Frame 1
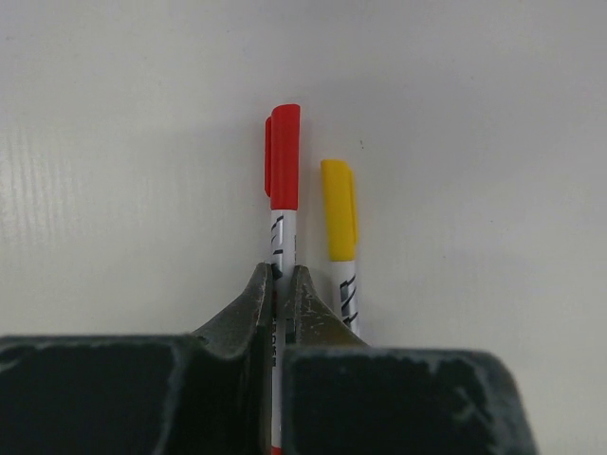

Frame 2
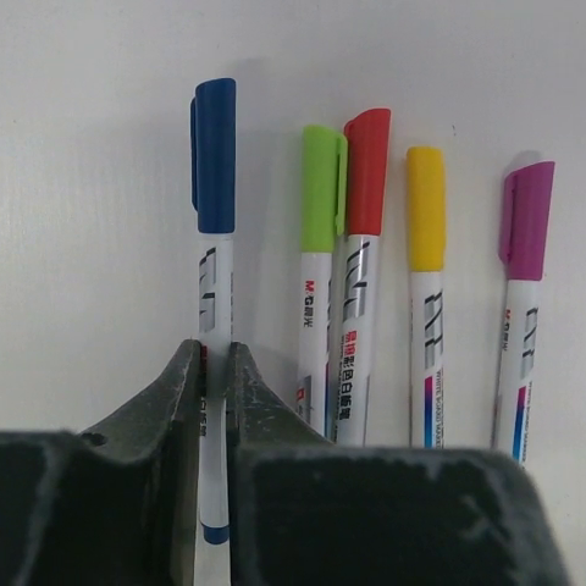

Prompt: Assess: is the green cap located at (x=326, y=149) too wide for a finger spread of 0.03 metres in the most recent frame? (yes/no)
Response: no

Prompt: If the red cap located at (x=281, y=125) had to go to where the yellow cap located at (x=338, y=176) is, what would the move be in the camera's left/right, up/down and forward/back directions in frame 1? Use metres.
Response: right 0.023 metres, then down 0.018 metres, then forward 0.009 metres

